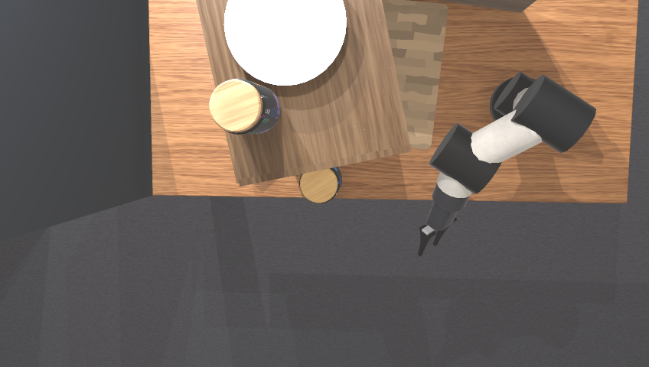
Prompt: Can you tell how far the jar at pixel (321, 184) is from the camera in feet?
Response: 4.2

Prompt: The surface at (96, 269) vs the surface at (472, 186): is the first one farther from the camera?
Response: yep

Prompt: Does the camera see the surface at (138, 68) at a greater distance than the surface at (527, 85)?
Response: yep

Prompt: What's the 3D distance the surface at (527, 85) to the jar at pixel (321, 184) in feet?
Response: 1.6

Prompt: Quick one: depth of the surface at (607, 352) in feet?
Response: 6.6

